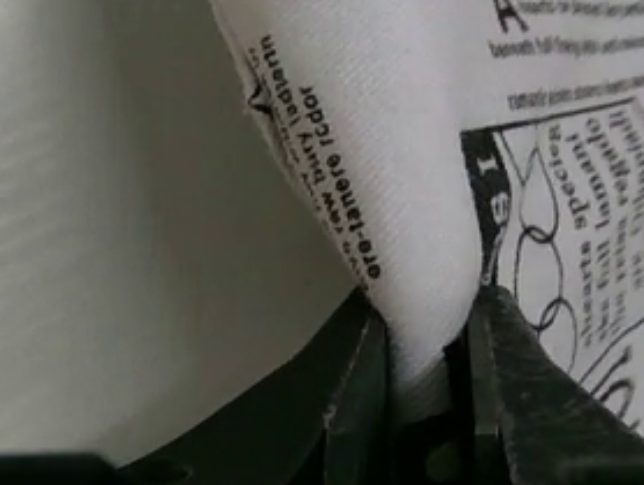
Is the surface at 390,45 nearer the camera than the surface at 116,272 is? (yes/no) yes
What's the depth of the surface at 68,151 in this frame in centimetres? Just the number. 20.1
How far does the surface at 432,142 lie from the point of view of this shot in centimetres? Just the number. 13.5
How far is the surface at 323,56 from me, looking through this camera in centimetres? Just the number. 12.8
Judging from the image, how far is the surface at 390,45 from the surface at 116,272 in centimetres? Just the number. 9.7
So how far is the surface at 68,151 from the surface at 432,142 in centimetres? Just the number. 9.6
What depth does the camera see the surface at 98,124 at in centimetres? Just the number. 20.3
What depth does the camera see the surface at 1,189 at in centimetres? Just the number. 19.5
